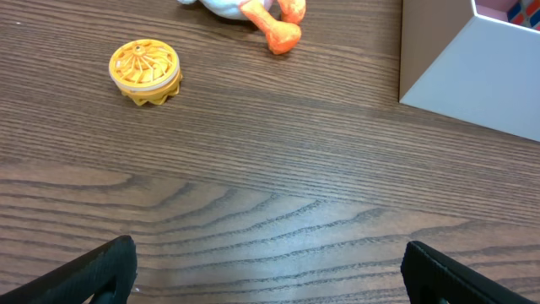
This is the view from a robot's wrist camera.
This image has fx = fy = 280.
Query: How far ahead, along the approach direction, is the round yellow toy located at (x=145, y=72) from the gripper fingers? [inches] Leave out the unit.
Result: 5.4
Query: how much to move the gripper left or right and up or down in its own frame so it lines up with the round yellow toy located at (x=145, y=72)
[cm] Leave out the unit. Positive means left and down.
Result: 9.3, -3.7
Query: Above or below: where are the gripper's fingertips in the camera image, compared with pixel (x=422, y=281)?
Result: above
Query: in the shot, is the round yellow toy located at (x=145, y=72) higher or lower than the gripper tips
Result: higher
